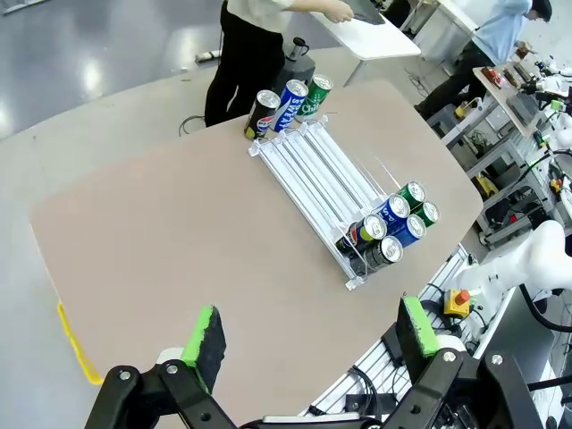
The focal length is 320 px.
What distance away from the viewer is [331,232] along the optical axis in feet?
2.275

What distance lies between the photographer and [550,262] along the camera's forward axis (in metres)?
0.648

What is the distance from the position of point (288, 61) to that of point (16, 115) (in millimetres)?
1652

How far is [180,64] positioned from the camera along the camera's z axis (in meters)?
1.937

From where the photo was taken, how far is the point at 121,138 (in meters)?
1.552

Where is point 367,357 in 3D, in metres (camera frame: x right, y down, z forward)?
(0.212, 0.359, 0.765)

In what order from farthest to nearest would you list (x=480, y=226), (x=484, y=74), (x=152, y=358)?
1. (x=480, y=226)
2. (x=484, y=74)
3. (x=152, y=358)

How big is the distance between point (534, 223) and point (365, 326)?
208.7 cm

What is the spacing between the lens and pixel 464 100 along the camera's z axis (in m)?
2.163

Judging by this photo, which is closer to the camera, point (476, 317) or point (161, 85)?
point (476, 317)

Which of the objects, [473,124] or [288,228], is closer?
[288,228]

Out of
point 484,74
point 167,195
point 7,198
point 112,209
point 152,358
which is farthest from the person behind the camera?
point 484,74

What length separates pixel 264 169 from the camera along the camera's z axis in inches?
27.85

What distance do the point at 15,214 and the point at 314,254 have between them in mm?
1427

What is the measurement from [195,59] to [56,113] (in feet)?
3.315

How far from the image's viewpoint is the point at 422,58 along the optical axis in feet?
11.050

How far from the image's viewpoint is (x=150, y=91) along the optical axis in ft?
5.746

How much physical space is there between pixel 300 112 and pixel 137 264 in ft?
1.716

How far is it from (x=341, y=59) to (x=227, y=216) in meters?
2.495

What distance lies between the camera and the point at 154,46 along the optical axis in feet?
6.328

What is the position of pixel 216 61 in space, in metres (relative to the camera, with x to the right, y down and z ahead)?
(-0.487, -1.113, 2.071)

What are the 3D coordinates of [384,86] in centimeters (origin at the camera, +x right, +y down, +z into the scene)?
(35.7, -47.8, 106.5)

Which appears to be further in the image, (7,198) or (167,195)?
(7,198)
